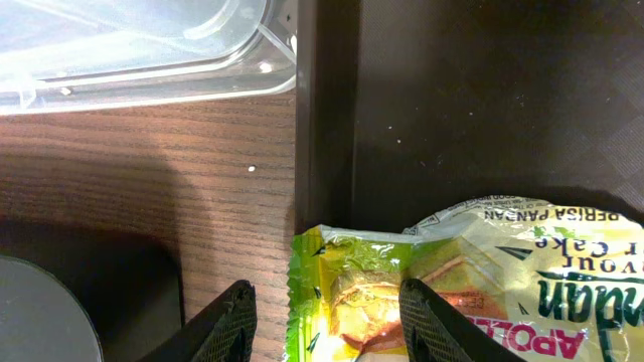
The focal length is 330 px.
Your fingertips get to the snack wrapper @ column 533, row 262 if you move the hand 61 millimeters right, 10 millimeters up and 3 millimeters forward.
